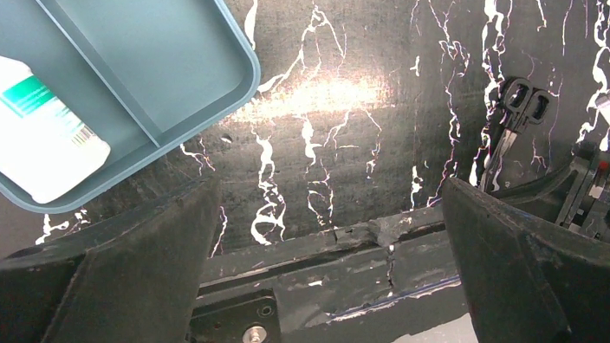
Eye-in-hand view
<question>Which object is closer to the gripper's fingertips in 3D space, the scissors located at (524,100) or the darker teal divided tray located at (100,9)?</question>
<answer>the darker teal divided tray</answer>
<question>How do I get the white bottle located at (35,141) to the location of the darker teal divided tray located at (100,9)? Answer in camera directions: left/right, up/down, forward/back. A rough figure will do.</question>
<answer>right: 2 cm, then up: 8 cm, then forward: 3 cm</answer>
